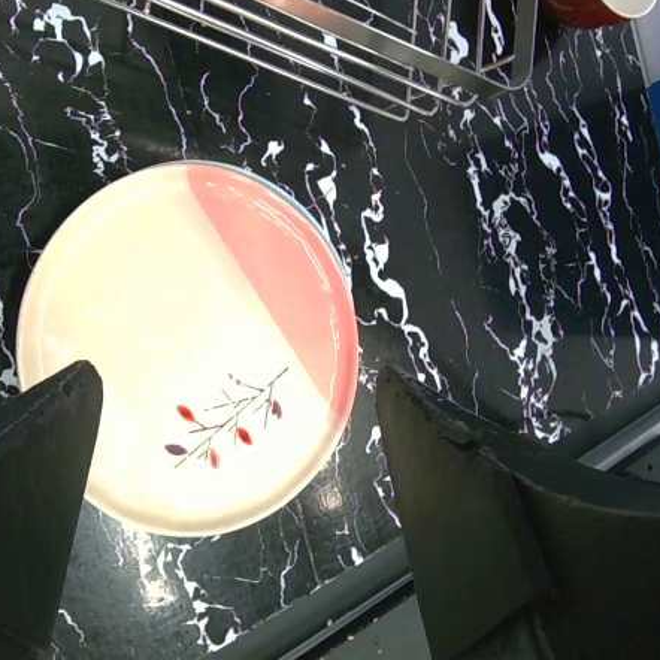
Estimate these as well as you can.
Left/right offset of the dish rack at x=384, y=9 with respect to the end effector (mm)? About 104 mm to the right.
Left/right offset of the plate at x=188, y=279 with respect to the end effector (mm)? About 34 mm to the left.
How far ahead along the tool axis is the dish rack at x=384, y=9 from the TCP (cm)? Around 38.0 cm to go.
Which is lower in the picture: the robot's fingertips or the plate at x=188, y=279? The robot's fingertips are lower in the picture.
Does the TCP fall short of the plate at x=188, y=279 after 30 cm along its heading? no
